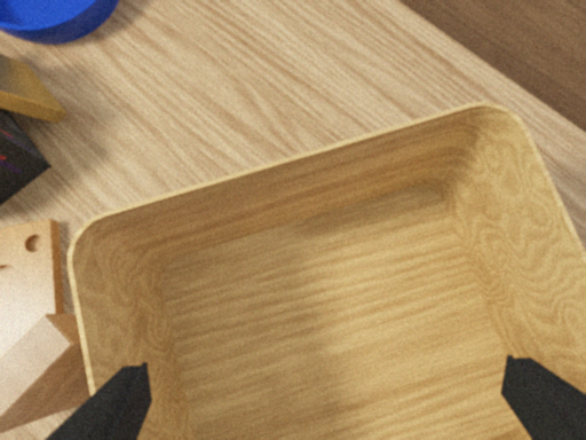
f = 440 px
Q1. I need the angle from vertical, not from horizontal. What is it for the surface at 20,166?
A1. 0 deg

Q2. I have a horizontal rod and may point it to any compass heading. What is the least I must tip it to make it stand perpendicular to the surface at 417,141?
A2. 0 deg

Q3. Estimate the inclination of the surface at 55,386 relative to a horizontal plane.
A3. 90 deg

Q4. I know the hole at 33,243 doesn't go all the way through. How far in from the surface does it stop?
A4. 6 mm

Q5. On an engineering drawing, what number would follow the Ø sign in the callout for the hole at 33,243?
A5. 12 mm

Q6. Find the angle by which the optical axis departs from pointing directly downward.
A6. 13 deg

